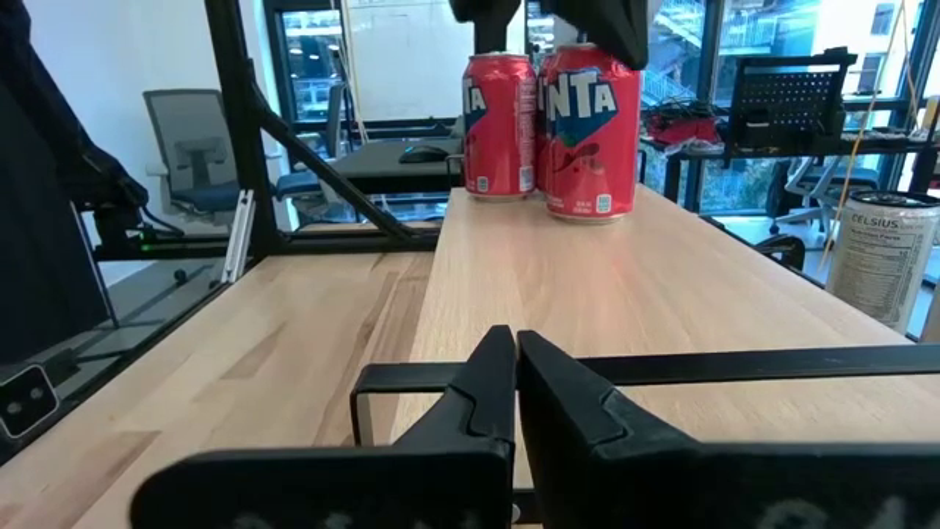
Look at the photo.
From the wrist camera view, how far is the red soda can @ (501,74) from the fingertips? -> ~310mm.
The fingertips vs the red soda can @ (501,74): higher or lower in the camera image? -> Lower.
